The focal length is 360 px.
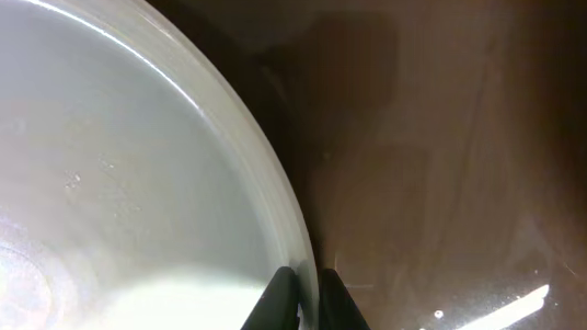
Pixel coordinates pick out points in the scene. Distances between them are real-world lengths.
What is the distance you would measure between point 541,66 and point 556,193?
0.112 ft

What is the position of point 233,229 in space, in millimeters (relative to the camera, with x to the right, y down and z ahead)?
(-18, 19, 109)

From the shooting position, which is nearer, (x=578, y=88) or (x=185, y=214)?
(x=578, y=88)

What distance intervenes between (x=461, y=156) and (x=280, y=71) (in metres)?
0.05

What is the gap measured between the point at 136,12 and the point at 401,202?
87 mm

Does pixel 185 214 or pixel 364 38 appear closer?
pixel 364 38

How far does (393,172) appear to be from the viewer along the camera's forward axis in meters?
0.10

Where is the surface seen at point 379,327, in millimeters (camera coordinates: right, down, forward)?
(26, 50, 109)

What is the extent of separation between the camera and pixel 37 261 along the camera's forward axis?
0.395 feet

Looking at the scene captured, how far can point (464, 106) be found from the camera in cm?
8.9

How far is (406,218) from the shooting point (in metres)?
0.10

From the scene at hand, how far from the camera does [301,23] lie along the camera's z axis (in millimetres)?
87

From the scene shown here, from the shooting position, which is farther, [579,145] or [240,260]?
[240,260]

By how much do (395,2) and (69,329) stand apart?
146 millimetres

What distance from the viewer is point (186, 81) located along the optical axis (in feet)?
0.32

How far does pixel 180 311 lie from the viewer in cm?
12.2

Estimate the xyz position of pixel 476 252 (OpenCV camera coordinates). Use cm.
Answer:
(5.2, 2.5, 9.9)

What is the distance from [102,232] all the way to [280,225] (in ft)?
0.19

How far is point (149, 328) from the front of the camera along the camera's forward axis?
0.12 m

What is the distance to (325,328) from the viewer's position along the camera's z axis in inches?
2.64
